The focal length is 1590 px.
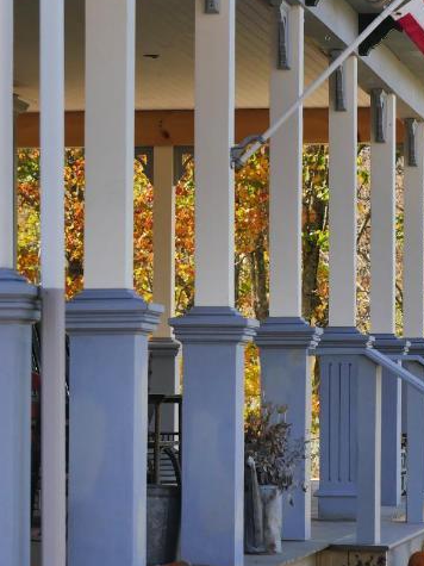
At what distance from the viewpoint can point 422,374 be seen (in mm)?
11202

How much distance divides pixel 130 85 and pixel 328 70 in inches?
78.4

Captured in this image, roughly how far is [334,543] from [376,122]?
3.79 metres

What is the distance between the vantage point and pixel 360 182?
23.4 meters

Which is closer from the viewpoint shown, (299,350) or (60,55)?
(60,55)

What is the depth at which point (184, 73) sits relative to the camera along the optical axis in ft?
37.2

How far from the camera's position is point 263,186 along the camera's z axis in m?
21.7

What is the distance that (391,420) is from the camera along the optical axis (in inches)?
380

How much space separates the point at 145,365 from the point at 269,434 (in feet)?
6.15

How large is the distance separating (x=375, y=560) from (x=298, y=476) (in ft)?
1.86

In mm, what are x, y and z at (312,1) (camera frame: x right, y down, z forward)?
(524, -1463, 8271)

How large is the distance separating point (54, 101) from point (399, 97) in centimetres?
697

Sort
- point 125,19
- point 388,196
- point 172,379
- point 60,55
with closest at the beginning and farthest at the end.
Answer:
point 60,55 → point 125,19 → point 388,196 → point 172,379

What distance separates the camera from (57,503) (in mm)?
4356

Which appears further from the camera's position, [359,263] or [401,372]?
[359,263]

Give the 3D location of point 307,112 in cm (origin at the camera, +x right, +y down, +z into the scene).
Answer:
(81, -143, 1335)

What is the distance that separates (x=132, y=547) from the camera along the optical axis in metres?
5.22

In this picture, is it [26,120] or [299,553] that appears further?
[26,120]

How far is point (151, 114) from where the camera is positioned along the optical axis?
13374mm

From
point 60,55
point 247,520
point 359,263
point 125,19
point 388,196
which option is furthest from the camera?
point 359,263

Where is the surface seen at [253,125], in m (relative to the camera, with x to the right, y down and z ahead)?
(0.35, -1.33, 13.43)

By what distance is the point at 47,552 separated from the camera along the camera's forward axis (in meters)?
4.34

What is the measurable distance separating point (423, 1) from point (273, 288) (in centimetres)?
175
